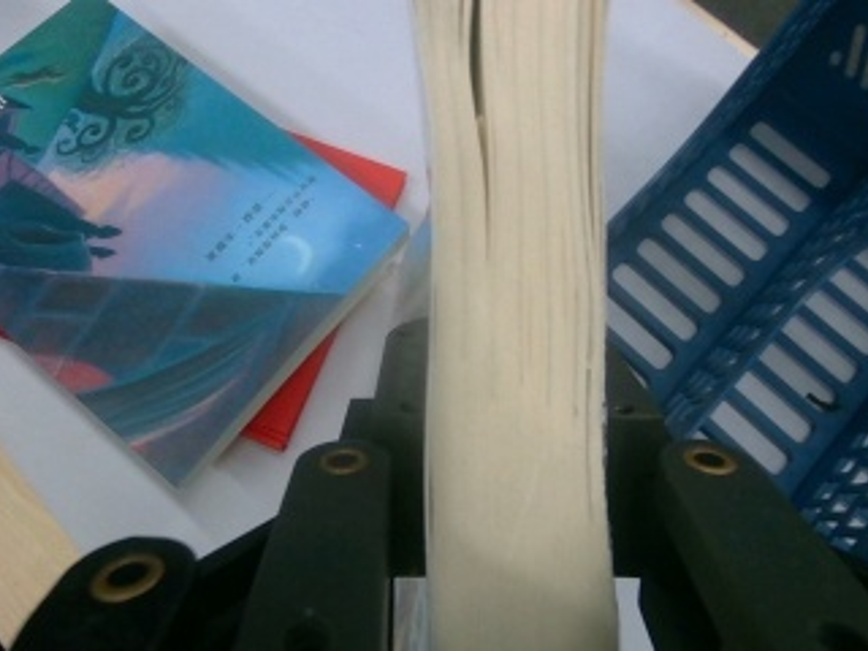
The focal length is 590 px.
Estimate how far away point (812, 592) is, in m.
0.051
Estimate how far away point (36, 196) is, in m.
0.299
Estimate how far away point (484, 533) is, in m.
0.068
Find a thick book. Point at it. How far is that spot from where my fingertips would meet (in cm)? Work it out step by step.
Where the fingertips would meet: at (482, 360), depth ≈ 11.2 cm
Thick book: at (158, 242), depth ≈ 29.4 cm
Ahead = object depth - fingertip depth = 29.4 - 11.2 = 18.2 cm
Right of the fingertips ≈ -14.7 cm
Down from the fingertips ≈ -4.8 cm
Total distance = sqrt(ahead^2 + right^2 + down^2) = sqrt(18.2^2 + (-14.7)^2 + (-4.8)^2) = 23.9 cm
